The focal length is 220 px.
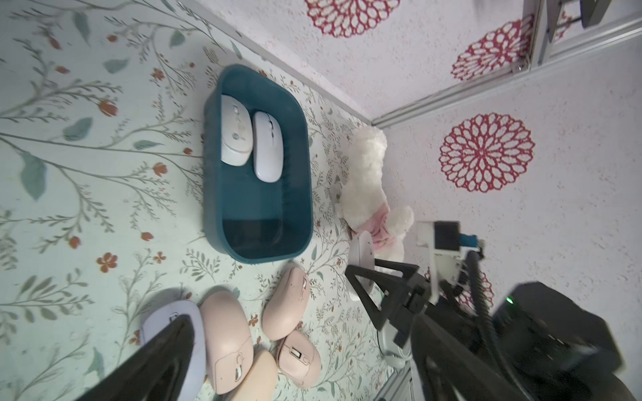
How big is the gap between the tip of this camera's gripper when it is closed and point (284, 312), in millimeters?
268

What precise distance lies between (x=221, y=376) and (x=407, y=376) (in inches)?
25.21

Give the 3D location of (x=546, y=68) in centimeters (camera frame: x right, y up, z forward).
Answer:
(58.2, 29.3, 53.8)

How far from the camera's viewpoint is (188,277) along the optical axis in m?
0.271

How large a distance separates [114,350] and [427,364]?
0.900 ft

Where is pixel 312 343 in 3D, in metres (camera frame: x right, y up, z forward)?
(0.013, -0.248, 0.411)

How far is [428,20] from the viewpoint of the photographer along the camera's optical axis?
1.457ft

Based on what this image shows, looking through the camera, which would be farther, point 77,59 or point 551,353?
point 77,59

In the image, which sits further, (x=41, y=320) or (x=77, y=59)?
(x=77, y=59)

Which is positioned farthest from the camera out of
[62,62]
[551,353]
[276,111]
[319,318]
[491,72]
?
[491,72]

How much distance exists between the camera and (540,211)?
53.9 centimetres

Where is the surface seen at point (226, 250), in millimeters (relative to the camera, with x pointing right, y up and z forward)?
(-86, -52, 245)

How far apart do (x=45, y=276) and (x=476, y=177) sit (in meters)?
0.841

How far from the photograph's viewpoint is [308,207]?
0.367 meters

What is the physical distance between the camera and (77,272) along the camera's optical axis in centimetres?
20.5

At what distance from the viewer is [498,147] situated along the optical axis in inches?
23.73

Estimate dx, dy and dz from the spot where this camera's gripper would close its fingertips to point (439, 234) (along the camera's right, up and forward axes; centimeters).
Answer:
(15.6, 1.1, 16.5)

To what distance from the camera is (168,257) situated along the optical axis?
0.848 feet

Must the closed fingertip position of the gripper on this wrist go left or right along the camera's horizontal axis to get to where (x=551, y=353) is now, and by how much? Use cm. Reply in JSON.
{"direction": "right", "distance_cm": 19.3}

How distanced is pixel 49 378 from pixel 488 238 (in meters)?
0.820

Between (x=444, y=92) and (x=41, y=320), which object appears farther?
(x=444, y=92)

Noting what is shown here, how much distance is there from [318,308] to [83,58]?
0.465 meters

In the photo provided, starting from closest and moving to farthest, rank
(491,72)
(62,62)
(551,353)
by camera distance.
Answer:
(551,353) < (62,62) < (491,72)

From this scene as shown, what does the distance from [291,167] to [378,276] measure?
0.216 metres

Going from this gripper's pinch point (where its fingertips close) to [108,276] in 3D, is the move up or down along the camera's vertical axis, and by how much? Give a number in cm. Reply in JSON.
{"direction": "down", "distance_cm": 2.1}

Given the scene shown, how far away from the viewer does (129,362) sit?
6.8 cm

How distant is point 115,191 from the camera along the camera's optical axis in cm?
23.3
